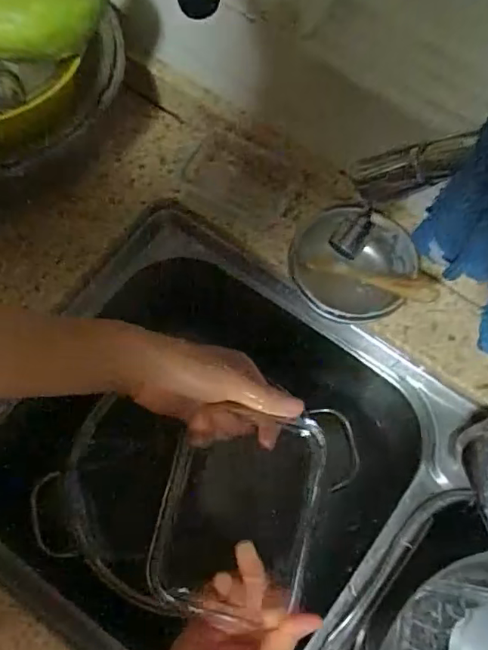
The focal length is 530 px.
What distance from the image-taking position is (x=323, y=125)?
0.555 metres

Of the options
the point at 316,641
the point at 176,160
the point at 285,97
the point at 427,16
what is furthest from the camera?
the point at 176,160

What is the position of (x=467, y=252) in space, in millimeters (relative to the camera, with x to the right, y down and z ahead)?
(124, -38, 311)

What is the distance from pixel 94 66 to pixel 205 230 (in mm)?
179

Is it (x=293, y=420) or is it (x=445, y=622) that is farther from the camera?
(x=445, y=622)

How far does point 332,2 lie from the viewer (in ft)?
1.624

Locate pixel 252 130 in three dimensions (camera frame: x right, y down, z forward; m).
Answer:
(0.008, -0.194, 0.589)

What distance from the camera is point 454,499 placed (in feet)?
1.661

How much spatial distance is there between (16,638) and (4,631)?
1.2 cm

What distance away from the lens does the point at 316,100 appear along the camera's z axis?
539 mm

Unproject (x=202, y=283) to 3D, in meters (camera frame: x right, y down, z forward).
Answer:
(-0.048, -0.043, 0.624)

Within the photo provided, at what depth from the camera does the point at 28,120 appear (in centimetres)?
48.3

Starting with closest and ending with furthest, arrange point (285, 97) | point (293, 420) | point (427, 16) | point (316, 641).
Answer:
point (293, 420)
point (316, 641)
point (427, 16)
point (285, 97)

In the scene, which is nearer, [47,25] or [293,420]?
[293,420]

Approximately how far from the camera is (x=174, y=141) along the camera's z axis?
0.634 metres

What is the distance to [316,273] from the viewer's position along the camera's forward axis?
0.556 m

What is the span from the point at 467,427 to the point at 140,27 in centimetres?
52.7

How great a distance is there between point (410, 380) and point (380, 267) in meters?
0.118

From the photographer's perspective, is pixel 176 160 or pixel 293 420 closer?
pixel 293 420

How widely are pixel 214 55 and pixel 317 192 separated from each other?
0.165 m

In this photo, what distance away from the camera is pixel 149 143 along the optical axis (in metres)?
0.632

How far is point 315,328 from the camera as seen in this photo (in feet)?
1.935

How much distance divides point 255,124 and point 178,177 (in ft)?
0.315
